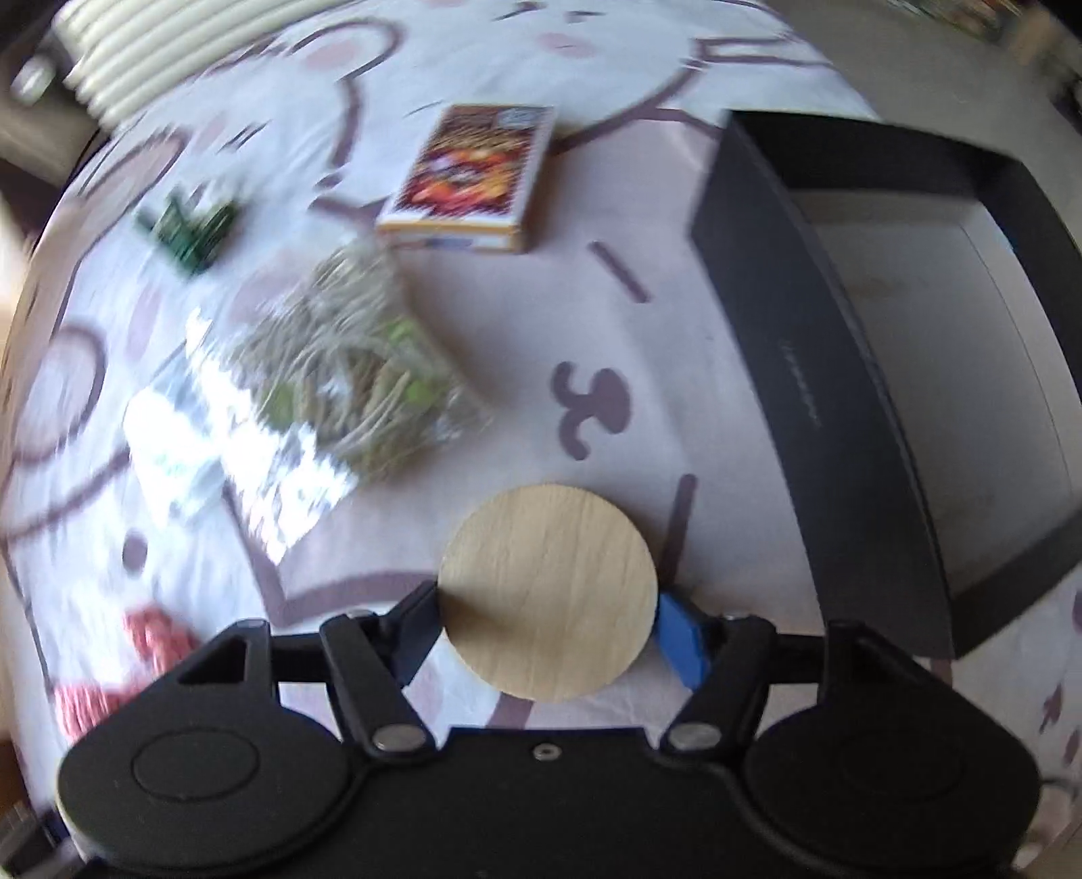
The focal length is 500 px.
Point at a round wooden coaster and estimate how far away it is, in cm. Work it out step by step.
Location: (548, 590)
Endpoints: (521, 487), (576, 698)
Size in pixels = sqrt((576 - 521)**2 + (698 - 487)**2) = 218 px
Actual size ~ 5.9 cm
Distance from the camera = focal length * actual size / size in pixels = 500 * 5.9 / 218 = 13.5 cm
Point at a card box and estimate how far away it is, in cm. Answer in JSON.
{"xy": [474, 176], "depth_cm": 19.0}
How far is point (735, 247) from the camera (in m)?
0.16
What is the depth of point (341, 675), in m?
0.07
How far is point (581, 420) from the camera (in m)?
0.18
